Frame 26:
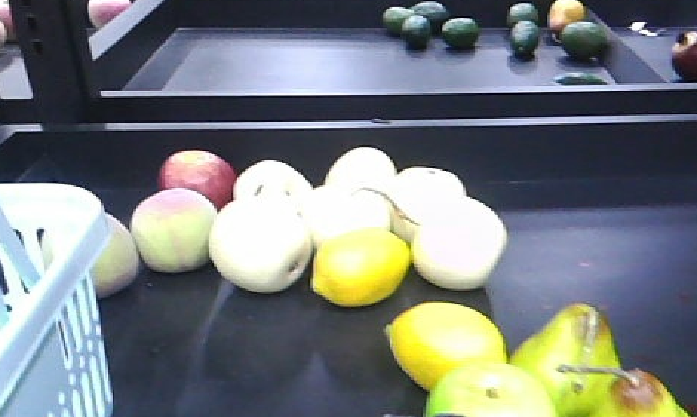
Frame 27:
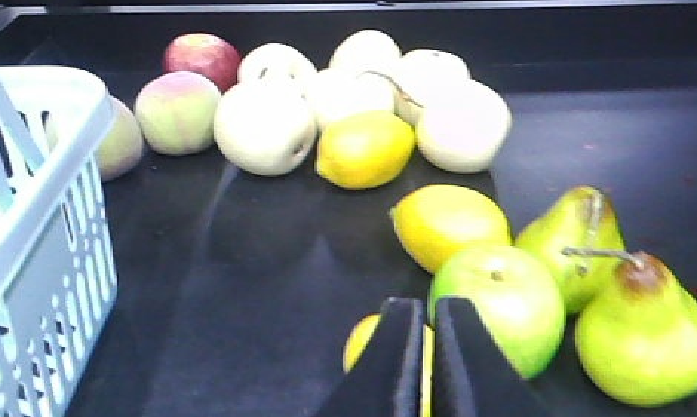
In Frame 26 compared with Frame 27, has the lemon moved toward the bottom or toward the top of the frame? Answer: toward the bottom
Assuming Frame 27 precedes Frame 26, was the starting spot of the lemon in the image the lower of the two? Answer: no
